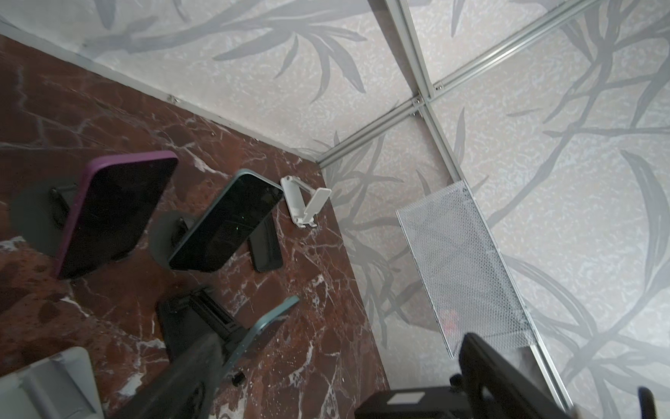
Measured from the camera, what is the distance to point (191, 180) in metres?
0.42

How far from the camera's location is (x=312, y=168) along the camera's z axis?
0.79 metres

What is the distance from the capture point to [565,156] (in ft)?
1.93

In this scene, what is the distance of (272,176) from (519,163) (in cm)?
60.9

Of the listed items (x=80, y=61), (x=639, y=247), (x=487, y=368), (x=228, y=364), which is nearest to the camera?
(x=487, y=368)

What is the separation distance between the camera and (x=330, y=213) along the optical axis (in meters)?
0.78

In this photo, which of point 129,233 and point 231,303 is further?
point 231,303

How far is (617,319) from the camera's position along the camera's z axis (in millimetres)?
535

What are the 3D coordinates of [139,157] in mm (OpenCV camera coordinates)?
(-159, -40, 212)

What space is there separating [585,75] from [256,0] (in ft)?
2.38

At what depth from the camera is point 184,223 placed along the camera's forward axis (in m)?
0.36

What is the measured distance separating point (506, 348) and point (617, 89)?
594 mm

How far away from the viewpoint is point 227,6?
1.213ft

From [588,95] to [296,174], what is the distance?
0.72 metres

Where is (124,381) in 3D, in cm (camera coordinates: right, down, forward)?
(-21.0, 16.0, 26.7)

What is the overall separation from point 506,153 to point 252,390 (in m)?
0.72

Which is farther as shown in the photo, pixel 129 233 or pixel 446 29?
pixel 446 29

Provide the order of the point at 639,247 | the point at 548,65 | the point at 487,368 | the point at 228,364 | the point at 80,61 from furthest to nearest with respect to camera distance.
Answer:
1. the point at 548,65
2. the point at 639,247
3. the point at 80,61
4. the point at 228,364
5. the point at 487,368

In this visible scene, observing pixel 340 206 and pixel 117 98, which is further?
pixel 340 206

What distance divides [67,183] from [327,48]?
43.8 cm

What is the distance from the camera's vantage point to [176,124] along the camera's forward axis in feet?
1.41

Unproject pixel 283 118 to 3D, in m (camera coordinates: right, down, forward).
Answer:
(-0.129, -0.213, 0.641)

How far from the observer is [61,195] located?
26.5 centimetres
